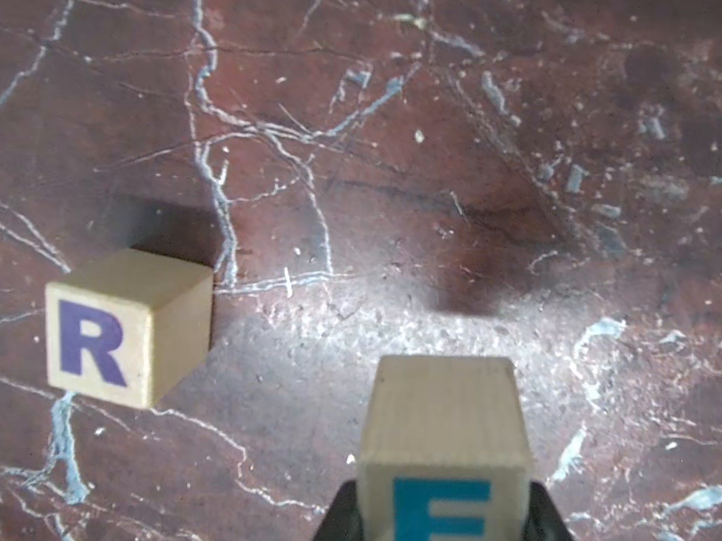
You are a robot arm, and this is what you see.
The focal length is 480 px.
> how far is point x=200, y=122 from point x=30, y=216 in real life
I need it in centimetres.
6.7
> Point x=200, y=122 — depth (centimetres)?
14.6
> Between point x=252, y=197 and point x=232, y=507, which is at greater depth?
point x=232, y=507
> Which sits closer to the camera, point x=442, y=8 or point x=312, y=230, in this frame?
point x=442, y=8
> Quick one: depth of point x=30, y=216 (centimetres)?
17.1
